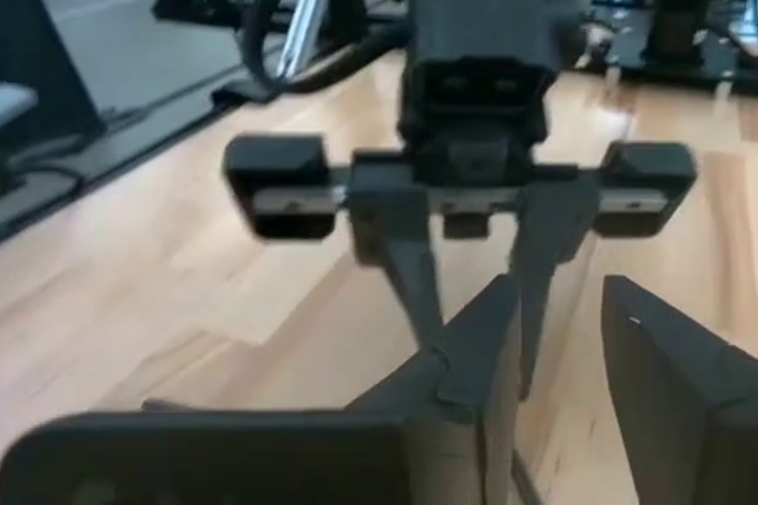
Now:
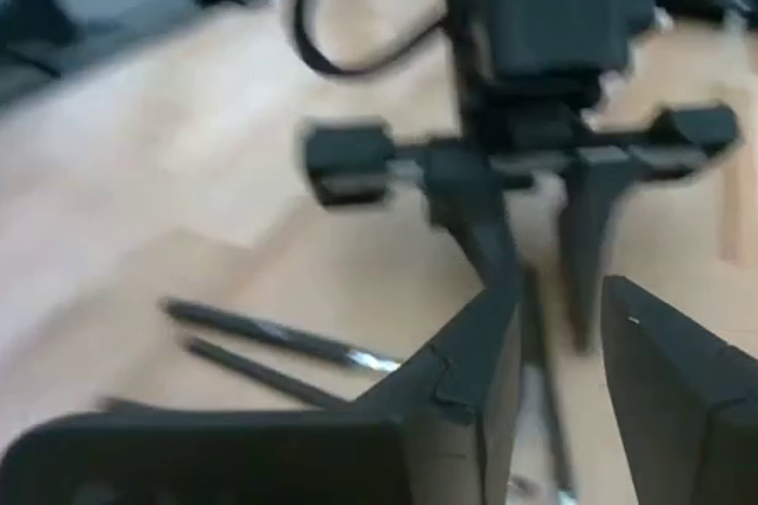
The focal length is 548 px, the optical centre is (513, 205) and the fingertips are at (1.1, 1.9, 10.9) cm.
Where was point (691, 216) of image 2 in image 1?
[684, 286]
